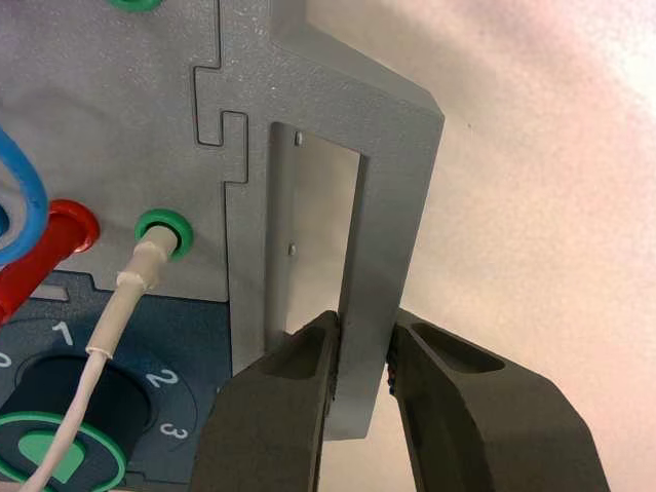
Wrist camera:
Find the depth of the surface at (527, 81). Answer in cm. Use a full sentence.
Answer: The distance between the lens and the surface at (527, 81) is 17.0 centimetres.
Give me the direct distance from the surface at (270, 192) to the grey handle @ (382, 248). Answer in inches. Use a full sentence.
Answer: A straight line from the surface at (270, 192) to the grey handle @ (382, 248) would be 1.2 inches long.
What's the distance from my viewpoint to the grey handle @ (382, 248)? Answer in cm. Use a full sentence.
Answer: The grey handle @ (382, 248) sits 10.8 centimetres from the camera.
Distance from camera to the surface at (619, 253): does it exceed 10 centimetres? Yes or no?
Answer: yes
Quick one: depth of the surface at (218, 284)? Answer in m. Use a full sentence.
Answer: The range from the camera to the surface at (218, 284) is 0.119 metres.
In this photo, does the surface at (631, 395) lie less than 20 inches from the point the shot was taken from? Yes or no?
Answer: yes
